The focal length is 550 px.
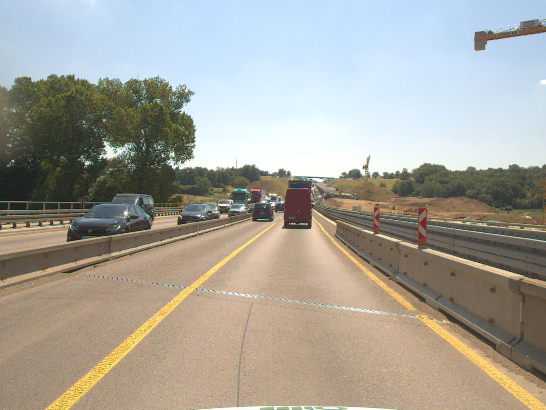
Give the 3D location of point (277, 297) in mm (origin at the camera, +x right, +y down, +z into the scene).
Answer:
(75, 1458, 9143)

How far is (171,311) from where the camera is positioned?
7.77 meters

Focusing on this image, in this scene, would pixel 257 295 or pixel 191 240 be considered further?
pixel 191 240

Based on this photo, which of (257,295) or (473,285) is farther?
(257,295)

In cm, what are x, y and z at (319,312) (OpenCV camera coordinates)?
(67, 146, 787)

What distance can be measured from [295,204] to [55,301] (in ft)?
96.7

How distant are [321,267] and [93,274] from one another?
547cm

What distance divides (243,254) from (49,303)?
9083 millimetres

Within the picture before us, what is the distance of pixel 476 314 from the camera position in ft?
22.9

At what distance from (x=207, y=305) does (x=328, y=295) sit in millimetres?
2362

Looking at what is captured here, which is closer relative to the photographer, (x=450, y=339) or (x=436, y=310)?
(x=450, y=339)

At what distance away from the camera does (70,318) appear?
706 cm

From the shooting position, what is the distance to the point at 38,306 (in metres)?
7.92

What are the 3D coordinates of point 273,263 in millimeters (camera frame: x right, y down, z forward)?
(6, 1466, 14445)

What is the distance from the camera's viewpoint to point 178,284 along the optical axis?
1045 cm

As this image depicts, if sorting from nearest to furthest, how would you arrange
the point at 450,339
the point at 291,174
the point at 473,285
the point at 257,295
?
1. the point at 450,339
2. the point at 473,285
3. the point at 257,295
4. the point at 291,174

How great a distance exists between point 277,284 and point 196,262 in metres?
4.34

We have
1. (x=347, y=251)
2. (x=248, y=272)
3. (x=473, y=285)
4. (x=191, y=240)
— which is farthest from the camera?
(x=191, y=240)

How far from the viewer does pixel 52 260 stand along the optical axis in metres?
10.9

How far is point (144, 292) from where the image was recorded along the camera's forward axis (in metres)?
9.21

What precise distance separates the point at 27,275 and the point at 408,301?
6.69 m

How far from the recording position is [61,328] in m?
6.55

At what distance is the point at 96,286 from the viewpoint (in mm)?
9846
